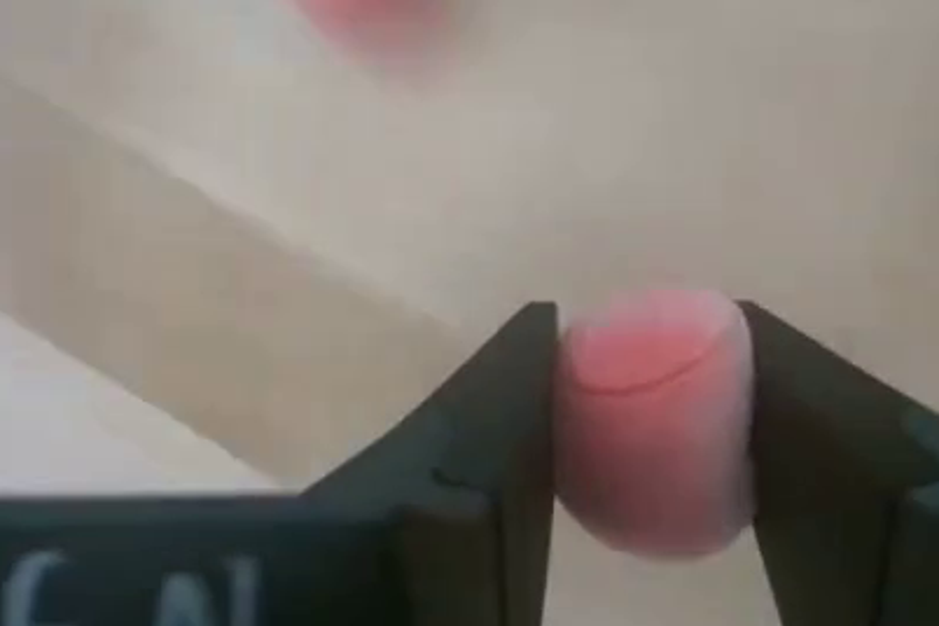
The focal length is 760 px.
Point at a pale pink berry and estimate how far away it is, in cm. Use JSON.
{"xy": [652, 416], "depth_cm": 8.3}
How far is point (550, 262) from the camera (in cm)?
17.0
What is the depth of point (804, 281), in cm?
16.4
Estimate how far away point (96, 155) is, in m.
0.182
